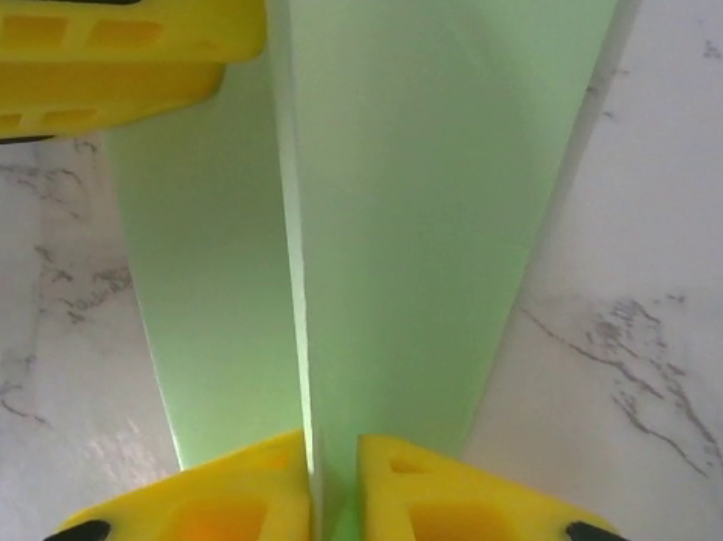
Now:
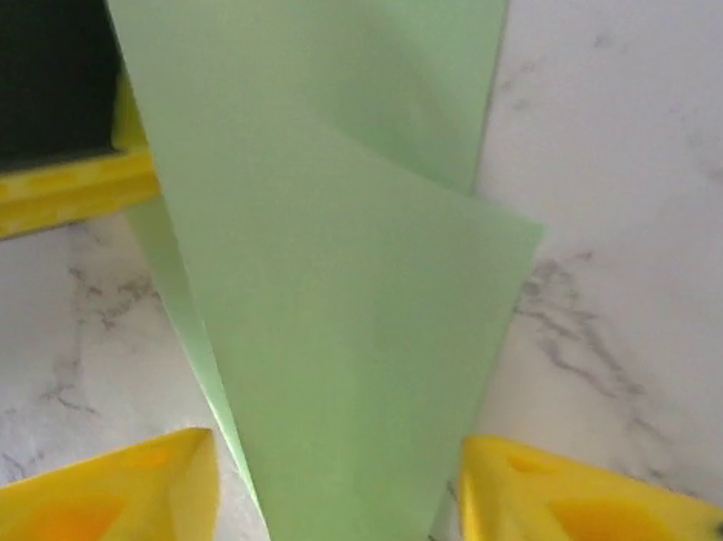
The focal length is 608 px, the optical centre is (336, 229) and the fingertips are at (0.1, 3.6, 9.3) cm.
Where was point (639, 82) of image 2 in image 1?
out of view
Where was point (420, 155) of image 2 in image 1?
[480, 158]
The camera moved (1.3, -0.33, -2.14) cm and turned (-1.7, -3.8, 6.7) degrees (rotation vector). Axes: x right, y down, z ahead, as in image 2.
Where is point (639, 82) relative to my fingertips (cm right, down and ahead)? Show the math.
Same point in image 1: out of view, so can't triangulate
Depth ≈ 11.1 cm
Right of the camera = (x − centre x) × depth ÷ focal length = (639 − 336) × 11.1 ÷ 608 = 5.5 cm
Down from the camera = (y − centre y) × depth ÷ focal length = (82 − 229) × 11.1 ÷ 608 = -2.7 cm
From the fingertips = (right, down, depth) − fingertips = (5.5, -2.7, 11.1) − (0.1, 3.6, 9.3) = (5.4, -6.3, 1.8) cm
Between the fingers? no
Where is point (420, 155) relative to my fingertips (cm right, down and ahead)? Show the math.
Same point in image 1: (480, 158)
Lens distortion: small
Without the rotation = (480, 158) rotated by (1.7, 3.8, -6.7) degrees = (513, 119)
Disparity in x = 513 − 420 = 93 px
Pixels from centre = 513 − 336 = 177 px
Depth = (focal length × move right − pixels from centre × move ahead) ÷ disparity = (608 × 1.3 − 177 × (-2.14)) ÷ 93 = (790.4 − (-378.78)) ÷ 93 = 1169.18 ÷ 93 = 12.6 cm
Right of the camera = (x − centre x) × depth ÷ focal length = (420 − 336) × 12.6 ÷ 608 = 1.7 cm
Down from the camera = (y − centre y) × depth ÷ focal length = (155 − 229) × 12.6 ÷ 608 = -1.5 cm
From the fingertips = (right, down, depth) − fingertips = (1.7, -1.5, 12.6) − (0.1, 3.6, 9.3) = (1.6, -5.1, 3.3) cm
Between the fingers? no
